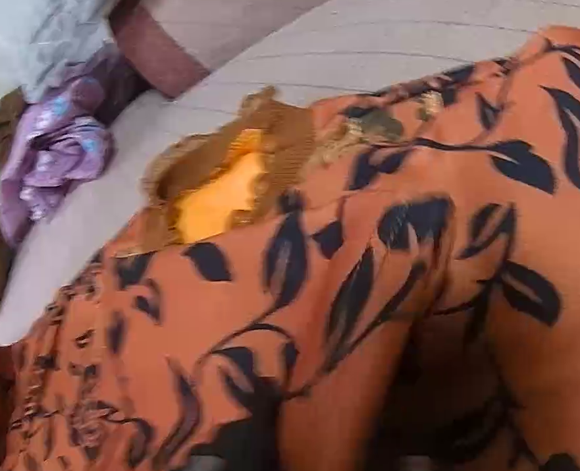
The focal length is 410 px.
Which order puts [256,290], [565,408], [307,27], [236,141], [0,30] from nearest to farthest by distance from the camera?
[565,408] → [256,290] → [236,141] → [307,27] → [0,30]

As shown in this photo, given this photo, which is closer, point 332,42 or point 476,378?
point 476,378

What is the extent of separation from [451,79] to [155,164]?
0.614 feet

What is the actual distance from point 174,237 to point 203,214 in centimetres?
2.6

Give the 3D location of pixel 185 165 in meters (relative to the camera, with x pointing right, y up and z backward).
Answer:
(-0.066, 0.045, -0.247)

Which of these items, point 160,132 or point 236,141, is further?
point 160,132

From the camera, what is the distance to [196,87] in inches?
16.42

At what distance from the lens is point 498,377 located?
0.084 metres

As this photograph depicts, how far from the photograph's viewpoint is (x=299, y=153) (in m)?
0.192

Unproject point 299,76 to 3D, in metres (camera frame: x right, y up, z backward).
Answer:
(0.006, 0.110, -0.264)

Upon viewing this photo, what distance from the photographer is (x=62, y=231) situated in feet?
1.454

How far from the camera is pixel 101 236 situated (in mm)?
339

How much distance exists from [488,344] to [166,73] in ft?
1.566

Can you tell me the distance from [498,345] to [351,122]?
0.403ft

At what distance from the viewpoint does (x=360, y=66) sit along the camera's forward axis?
0.224 meters

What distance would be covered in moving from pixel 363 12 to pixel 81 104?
357 millimetres

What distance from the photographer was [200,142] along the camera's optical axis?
0.808 ft

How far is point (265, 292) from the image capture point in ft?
0.408

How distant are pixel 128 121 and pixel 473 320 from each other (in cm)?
52.4

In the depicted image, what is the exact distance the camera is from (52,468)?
0.666 ft

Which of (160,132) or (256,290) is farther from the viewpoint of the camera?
(160,132)

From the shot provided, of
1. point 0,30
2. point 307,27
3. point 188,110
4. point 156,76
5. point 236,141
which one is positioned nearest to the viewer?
point 236,141

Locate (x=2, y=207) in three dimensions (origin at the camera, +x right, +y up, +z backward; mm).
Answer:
(-435, 55, -501)
